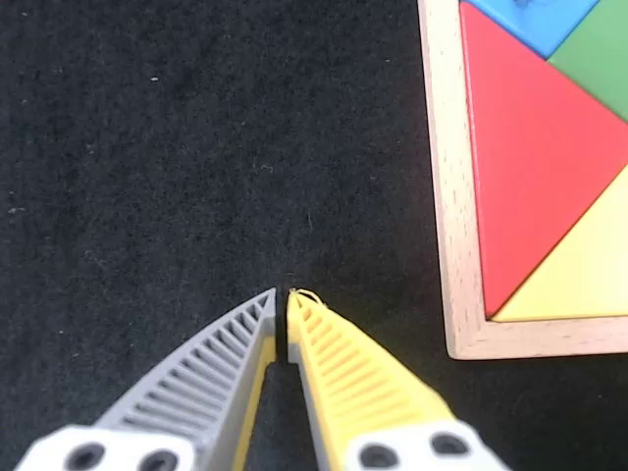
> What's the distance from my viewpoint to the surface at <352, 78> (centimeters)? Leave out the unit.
14.4
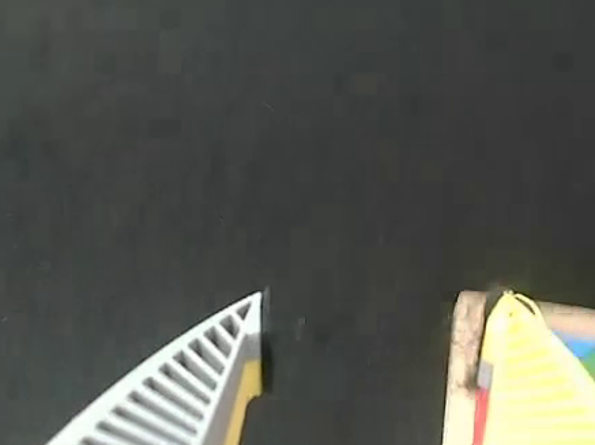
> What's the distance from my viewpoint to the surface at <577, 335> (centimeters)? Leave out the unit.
25.7
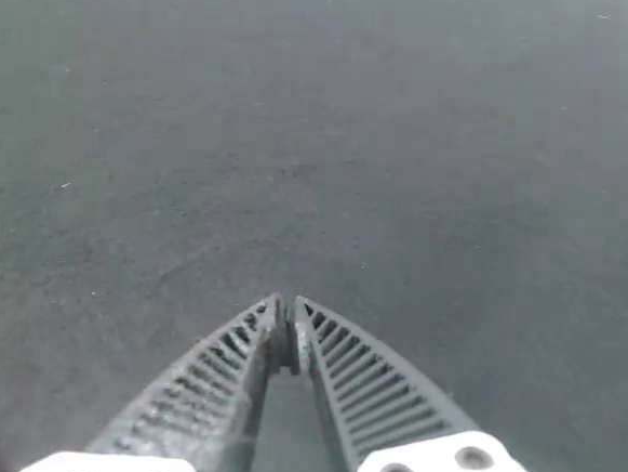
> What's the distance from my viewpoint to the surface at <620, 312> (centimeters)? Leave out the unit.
19.4
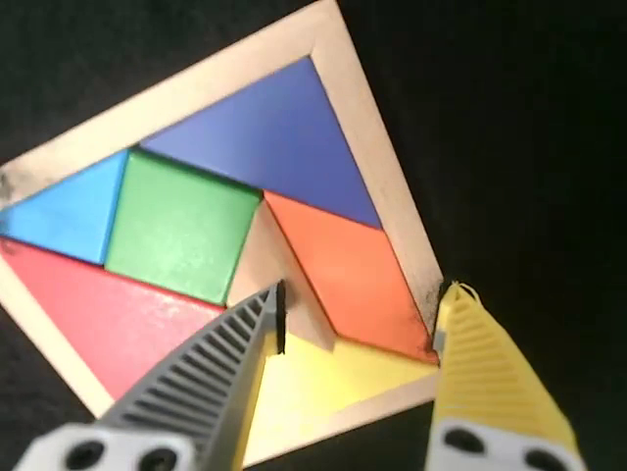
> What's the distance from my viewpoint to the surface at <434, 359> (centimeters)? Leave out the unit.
14.2
